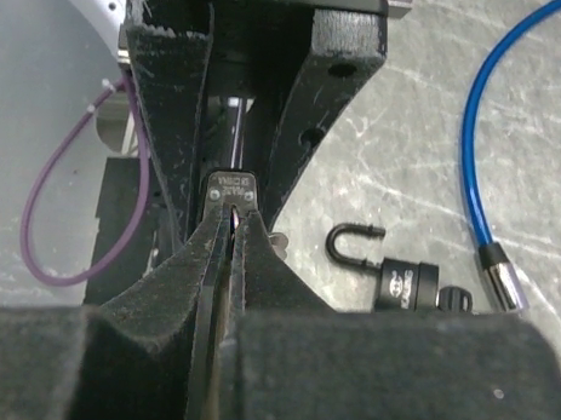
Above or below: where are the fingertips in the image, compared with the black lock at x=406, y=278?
Above

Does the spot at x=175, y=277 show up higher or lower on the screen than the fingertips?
Lower

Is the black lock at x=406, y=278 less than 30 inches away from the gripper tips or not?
Yes

